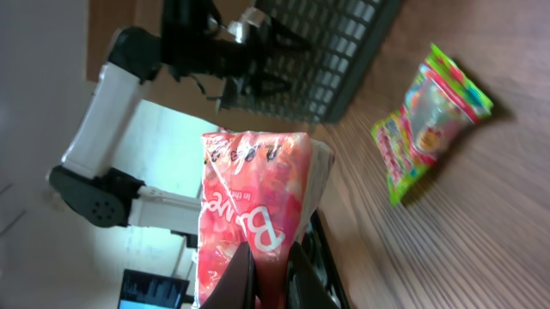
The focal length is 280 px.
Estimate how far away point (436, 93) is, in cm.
32.9
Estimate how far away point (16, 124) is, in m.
2.357
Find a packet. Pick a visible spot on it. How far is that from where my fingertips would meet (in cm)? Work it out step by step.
Where the fingertips would meet: at (271, 256), depth: about 9.5 cm
Packet: at (448, 104), depth: about 31.1 cm
Forward = object depth - fingertip depth = 31.1 - 9.5 = 21.6 cm
Right of the fingertips: about 19.8 cm
Down from the fingertips: about -9.1 cm
Distance = sqrt(forward^2 + right^2 + down^2) = sqrt(21.6^2 + 19.8^2 + (-9.1)^2) = 30.7 cm
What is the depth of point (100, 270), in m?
3.013
